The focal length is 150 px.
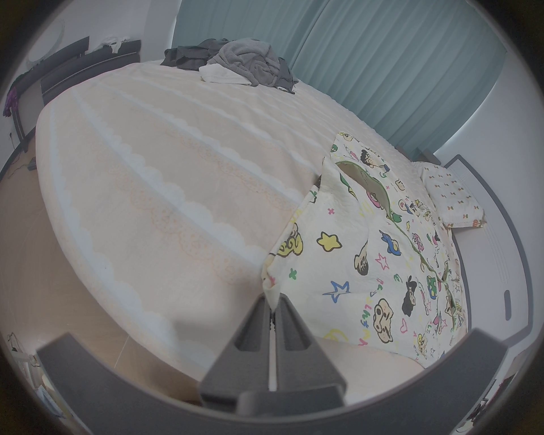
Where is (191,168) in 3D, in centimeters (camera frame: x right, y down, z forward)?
(-7.4, -4.5, 12.3)

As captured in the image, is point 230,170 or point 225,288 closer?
point 225,288

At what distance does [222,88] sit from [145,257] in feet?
1.233

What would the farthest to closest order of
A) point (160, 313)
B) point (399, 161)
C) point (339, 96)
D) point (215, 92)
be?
point (339, 96), point (399, 161), point (215, 92), point (160, 313)

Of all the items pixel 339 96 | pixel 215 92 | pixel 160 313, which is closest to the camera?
pixel 160 313

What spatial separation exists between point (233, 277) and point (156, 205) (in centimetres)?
7.9

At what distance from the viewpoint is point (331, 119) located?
42.0 cm

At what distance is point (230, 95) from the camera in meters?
0.251

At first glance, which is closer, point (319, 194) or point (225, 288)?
point (225, 288)

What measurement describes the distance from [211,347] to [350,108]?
5.559ft

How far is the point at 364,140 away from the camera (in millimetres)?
465

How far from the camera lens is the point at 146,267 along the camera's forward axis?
0.073 meters

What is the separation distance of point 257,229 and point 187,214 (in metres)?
0.055

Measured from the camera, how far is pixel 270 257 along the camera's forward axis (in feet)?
0.351

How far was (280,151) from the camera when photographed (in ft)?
0.618

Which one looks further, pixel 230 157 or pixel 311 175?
pixel 311 175

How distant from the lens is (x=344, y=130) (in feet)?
1.340

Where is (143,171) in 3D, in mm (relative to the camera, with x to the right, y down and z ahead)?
(-114, -41, 101)

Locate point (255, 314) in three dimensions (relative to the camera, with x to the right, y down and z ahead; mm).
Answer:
(-8, 51, 68)

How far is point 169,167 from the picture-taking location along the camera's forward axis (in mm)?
114

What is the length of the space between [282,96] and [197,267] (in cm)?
50.6

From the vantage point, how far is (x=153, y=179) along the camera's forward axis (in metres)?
0.102

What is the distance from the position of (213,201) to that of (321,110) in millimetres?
566
